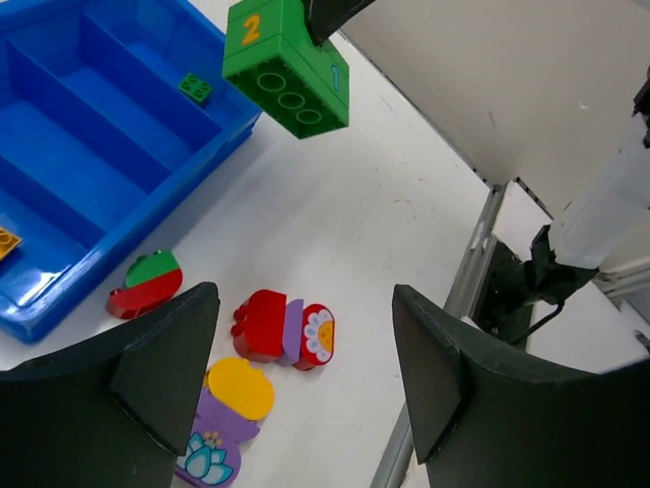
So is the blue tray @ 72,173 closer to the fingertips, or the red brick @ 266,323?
The red brick

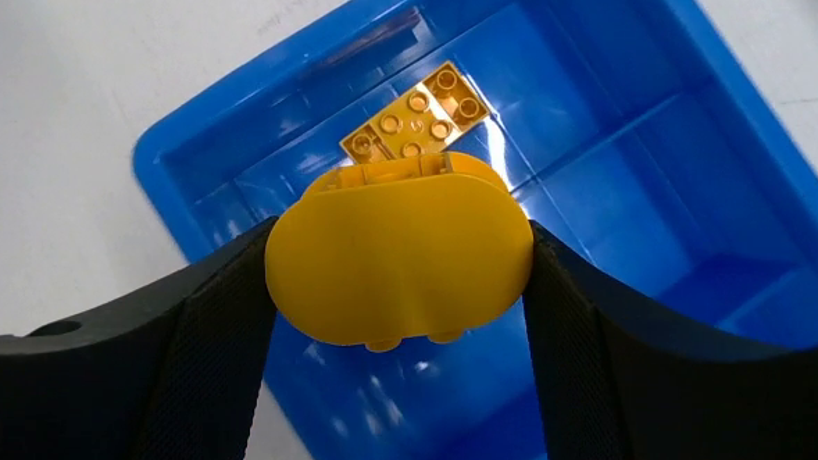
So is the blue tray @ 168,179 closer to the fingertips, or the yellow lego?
The yellow lego

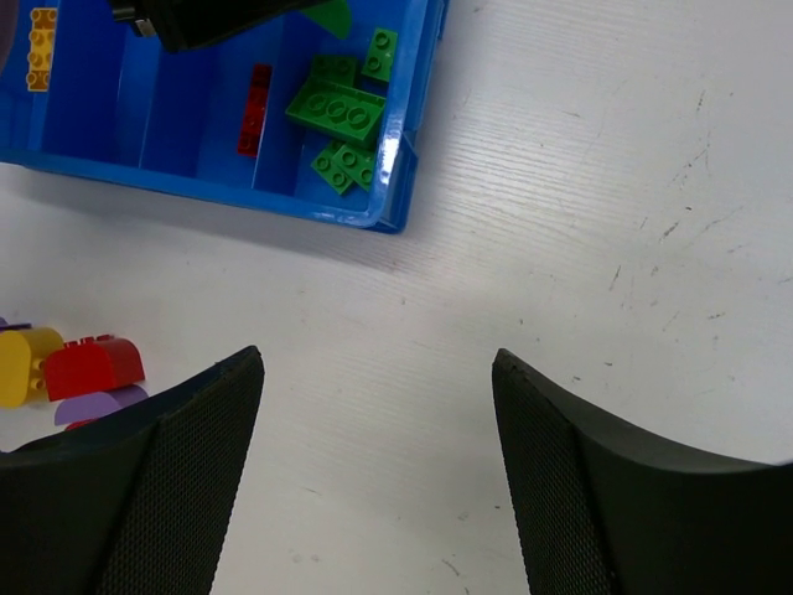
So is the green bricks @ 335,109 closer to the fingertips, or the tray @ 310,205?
The tray

